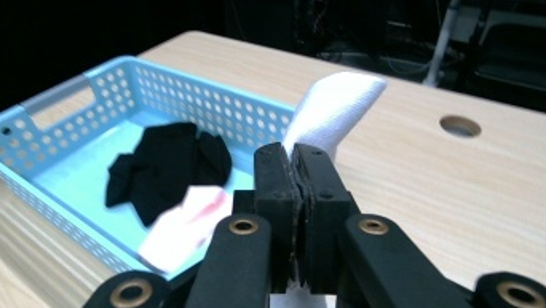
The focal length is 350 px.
I'd like the distance from the camera to the point at column 29, row 281. In cm, please. A rough figure will do.
About 29 centimeters
Give me the depth of the point at column 184, row 142. In cm, please. A rough figure will do.
About 41 centimeters
How far away does the point at column 187, row 99 sit from the point where this was shot (cm)? A rough figure will do.
About 42 centimeters
Quick one: depth of the point at column 401, row 50 (cm)? A rough figure will do.
About 204 centimeters
Where along the depth axis is the point at column 114, row 80, counting from the camera (cm)? A rough figure will do.
About 44 centimeters
Roughly how far is the point at column 114, row 80 from the point at column 29, row 281 in the actual scene (cm)? A rough figure will do.
About 25 centimeters
